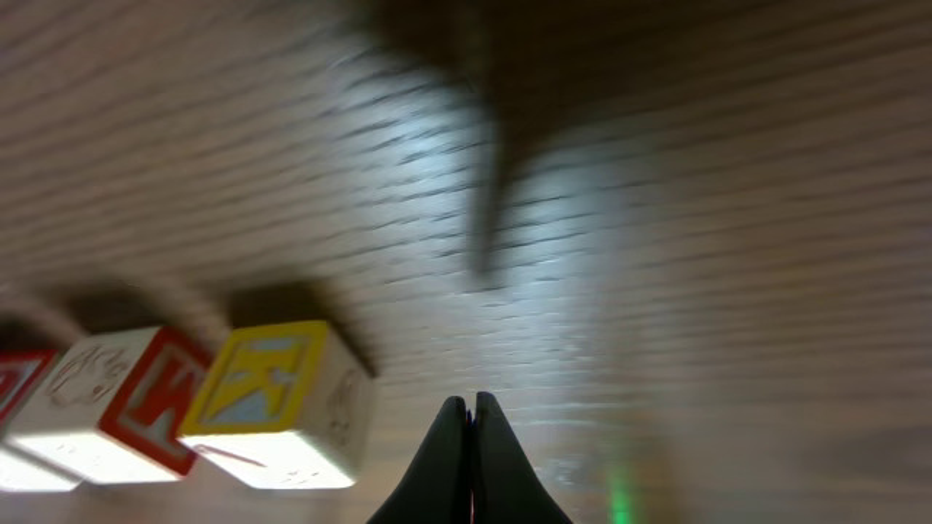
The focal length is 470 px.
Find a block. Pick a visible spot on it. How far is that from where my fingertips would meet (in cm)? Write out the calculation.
Where the fingertips would meet: pixel (460, 433), depth ≈ 9.5 cm
Block: pixel (277, 421), depth ≈ 9.7 cm
Forward = object depth - fingertip depth = 9.7 - 9.5 = 0.2 cm
Right of the fingertips ≈ -3.8 cm
Down from the fingertips ≈ -0.2 cm
Straight-line distance = √(forward² + right² + down²) = √(0.2² + (-3.8)² + (-0.2)²) = 3.8 cm
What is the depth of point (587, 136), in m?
0.07
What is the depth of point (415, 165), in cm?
8.1
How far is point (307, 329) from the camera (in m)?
0.11
